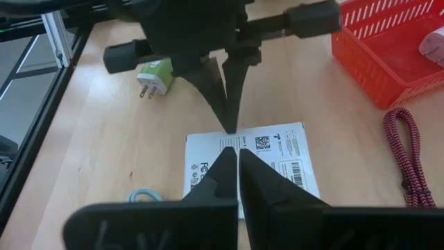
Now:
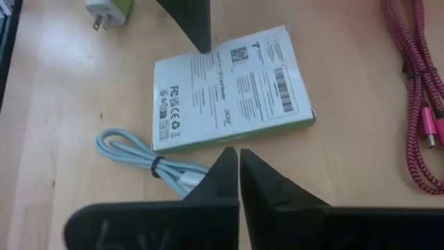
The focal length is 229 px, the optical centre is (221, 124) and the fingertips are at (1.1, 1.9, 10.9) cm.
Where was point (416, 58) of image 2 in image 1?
[413, 178]
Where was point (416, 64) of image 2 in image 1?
[413, 183]
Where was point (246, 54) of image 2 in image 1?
[268, 144]
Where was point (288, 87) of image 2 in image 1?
[303, 181]
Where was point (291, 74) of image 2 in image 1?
[305, 170]
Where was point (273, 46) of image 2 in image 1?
[292, 141]
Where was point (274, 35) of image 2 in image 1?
[292, 130]
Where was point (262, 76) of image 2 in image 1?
[281, 167]
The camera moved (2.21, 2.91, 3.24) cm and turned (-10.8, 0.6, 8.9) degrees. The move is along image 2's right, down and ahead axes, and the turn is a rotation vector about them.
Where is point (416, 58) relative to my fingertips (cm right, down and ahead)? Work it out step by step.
Same point in image 1: (413, 178)
Lens distortion: small
Without the rotation = (413, 178) rotated by (10.8, -0.6, -8.9) degrees = (409, 105)
Disparity in y = 105 − 58 = 47 px
Pixels from centre = 105 − 124 = -19 px
Depth = (focal length × move down − pixels from centre × move ahead) ÷ disparity = (229 × 2.91 − (-19) × 3.24) ÷ 47 = (666.39 − (-61.56)) ÷ 47 = 727.95 ÷ 47 = 15.5 cm
Right of the camera ≈ 13.4 cm
Down from the camera ≈ -4.5 cm
From the fingertips = (right, down, depth) − fingertips = (13.4, -4.5, 15.5) − (1.1, 1.9, 10.9) = (12.3, -6.4, 4.6) cm
Between the fingers? no
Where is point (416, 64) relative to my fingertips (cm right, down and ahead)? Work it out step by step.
Same point in image 1: (413, 183)
Lens distortion: small
Without the rotation = (413, 183) rotated by (10.8, -0.6, -8.9) degrees = (409, 109)
Disparity in y = 109 − 64 = 45 px
Pixels from centre = 109 − 124 = -15 px
Depth = (focal length × move down − pixels from centre × move ahead) ÷ disparity = (229 × 2.91 − (-15) × 3.24) ÷ 45 = (666.39 − (-48.6)) ÷ 45 = 714.99 ÷ 45 = 15.9 cm
Right of the camera ≈ 13.7 cm
Down from the camera ≈ -4.2 cm
From the fingertips = (right, down, depth) − fingertips = (13.7, -4.2, 15.9) − (1.1, 1.9, 10.9) = (12.6, -6.1, 5.0) cm
Between the fingers? no
